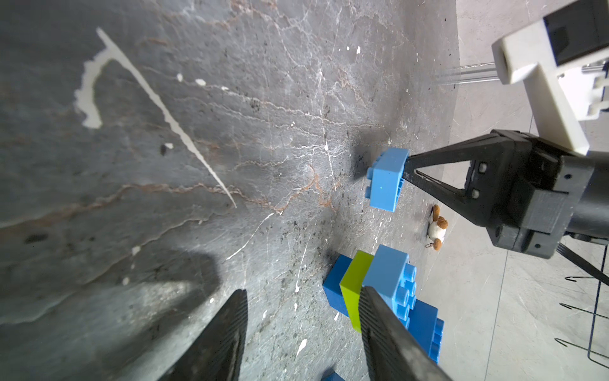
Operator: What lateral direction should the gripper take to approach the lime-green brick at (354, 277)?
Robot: right
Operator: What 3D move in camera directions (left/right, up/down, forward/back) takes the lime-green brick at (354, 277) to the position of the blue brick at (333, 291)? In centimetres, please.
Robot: left 1.3 centimetres, down 1.7 centimetres, forward 1.4 centimetres
